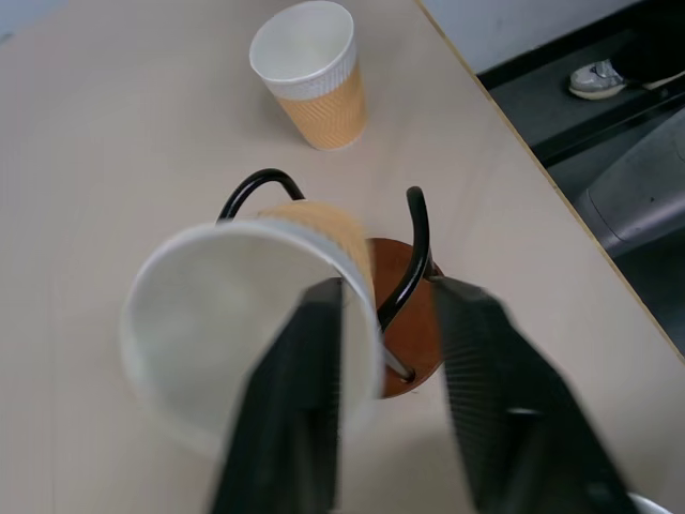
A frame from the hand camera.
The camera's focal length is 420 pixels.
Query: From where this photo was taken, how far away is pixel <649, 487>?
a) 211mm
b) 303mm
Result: a
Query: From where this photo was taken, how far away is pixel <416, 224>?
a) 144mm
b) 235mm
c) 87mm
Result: a
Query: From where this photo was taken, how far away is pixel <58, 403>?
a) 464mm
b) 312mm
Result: b
